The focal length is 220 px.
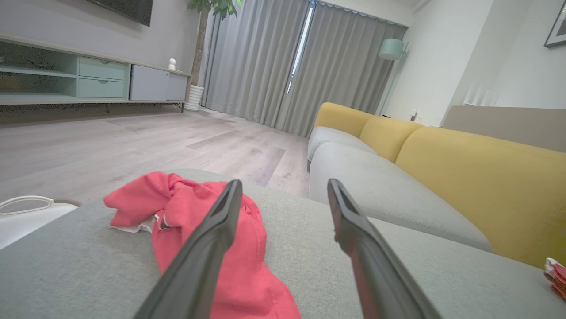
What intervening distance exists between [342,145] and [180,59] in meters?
2.656

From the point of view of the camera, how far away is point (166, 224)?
219mm

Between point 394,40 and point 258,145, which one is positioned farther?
point 394,40

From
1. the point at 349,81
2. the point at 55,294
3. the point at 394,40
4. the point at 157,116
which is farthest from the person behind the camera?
the point at 349,81

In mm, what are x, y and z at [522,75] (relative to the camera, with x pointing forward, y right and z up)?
(1386, 1648, 644)

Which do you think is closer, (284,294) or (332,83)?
(284,294)

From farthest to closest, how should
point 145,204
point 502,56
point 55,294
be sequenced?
point 502,56
point 145,204
point 55,294

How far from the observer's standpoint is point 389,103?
10.019ft

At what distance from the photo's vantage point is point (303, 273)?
0.264 metres

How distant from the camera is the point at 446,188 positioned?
101.9cm

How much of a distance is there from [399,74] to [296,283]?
11.472ft

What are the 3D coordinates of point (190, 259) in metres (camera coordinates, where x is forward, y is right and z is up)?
(0.064, -0.028, -0.027)

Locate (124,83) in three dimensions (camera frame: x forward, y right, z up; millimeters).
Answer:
(1815, -1361, 740)

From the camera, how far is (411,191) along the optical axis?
836 mm

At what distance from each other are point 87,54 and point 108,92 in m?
0.328

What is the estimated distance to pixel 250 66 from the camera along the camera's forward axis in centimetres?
360.3

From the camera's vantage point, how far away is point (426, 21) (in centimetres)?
260.7

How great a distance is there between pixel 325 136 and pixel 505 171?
4.376 feet

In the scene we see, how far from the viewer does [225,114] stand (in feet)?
12.212

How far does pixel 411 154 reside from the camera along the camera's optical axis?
57.82 inches

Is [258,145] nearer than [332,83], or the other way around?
[258,145]

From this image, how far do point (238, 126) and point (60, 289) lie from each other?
2.984 meters

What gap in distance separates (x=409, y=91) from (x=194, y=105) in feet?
9.322
